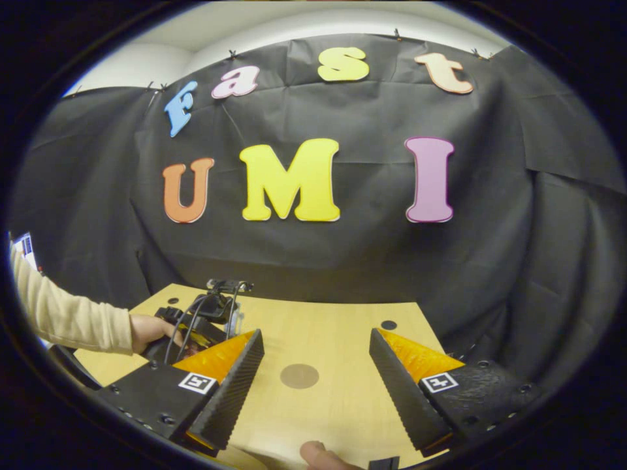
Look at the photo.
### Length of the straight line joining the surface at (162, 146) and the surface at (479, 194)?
Approximately 54.4 inches.

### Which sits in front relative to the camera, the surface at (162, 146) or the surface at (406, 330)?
The closer one is the surface at (406, 330).

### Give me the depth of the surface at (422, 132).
20.5 inches.

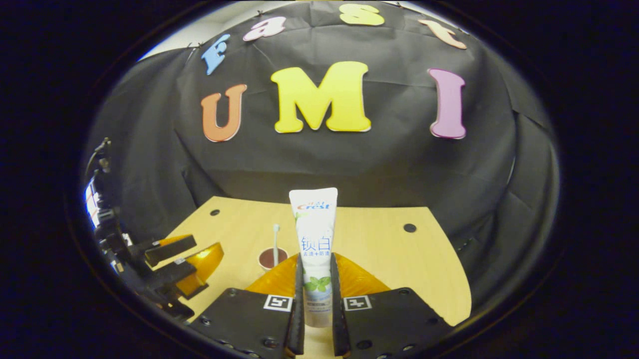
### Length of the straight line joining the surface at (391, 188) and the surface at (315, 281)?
Approximately 22.7 inches.

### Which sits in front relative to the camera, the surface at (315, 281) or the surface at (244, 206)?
The closer one is the surface at (315, 281).

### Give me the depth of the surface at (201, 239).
19.1 inches.

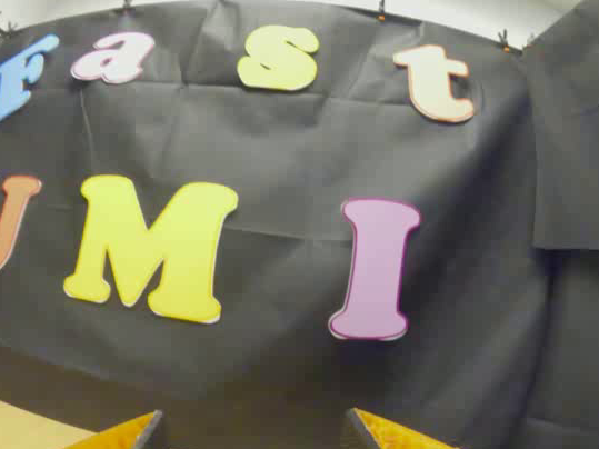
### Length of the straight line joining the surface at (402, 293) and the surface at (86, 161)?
Approximately 30.6 inches.

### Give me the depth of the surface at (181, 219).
27.6 inches.

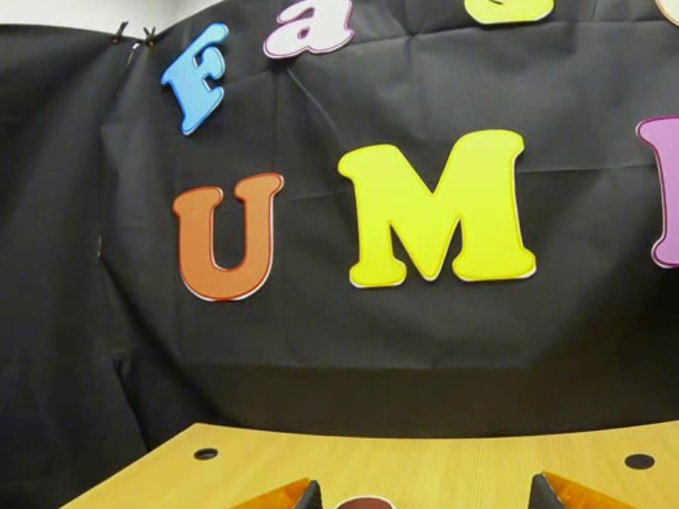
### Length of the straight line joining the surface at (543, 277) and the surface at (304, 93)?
Approximately 25.4 inches.

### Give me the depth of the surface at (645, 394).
21.7 inches.

